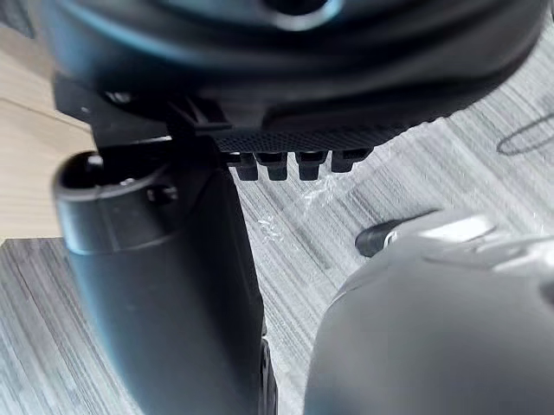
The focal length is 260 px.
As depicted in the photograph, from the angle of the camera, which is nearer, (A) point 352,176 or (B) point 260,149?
(B) point 260,149

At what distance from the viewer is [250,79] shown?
0.047 m

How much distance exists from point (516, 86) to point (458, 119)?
0.123 meters

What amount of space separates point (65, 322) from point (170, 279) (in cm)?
104.0

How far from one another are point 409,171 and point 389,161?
0.148ft

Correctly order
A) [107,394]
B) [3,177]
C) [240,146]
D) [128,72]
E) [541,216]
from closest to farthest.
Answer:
[128,72]
[240,146]
[3,177]
[541,216]
[107,394]

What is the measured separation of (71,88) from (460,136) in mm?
650

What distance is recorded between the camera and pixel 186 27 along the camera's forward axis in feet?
0.130

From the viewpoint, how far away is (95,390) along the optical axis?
0.757 m

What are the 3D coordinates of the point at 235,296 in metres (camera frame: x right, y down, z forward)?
(-0.012, 0.021, 0.064)

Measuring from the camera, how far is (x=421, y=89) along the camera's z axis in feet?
0.170

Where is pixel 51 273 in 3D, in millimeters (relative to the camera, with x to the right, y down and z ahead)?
(-727, 200, 817)

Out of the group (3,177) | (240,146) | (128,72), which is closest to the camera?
(128,72)

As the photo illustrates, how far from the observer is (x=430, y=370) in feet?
0.508

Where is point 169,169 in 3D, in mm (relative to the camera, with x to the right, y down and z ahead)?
(-21, -7, 48)

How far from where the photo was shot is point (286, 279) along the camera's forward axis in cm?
62.2

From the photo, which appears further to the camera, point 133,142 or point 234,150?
point 234,150

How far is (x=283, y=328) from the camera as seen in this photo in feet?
2.036

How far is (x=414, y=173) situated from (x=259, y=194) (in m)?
0.352

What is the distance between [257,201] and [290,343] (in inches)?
13.65

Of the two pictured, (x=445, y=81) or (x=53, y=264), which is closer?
(x=445, y=81)

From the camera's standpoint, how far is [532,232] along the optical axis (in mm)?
501

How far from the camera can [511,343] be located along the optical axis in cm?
15.1
